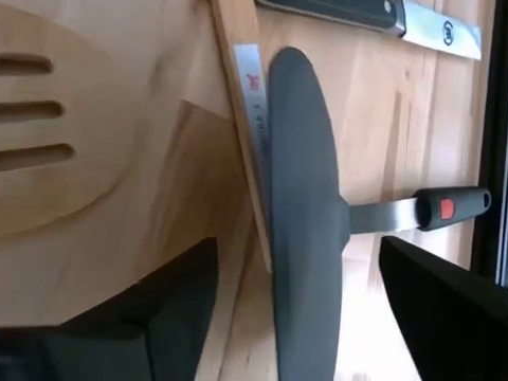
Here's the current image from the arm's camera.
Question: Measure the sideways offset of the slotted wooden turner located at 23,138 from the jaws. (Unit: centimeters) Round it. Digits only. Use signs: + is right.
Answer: -8

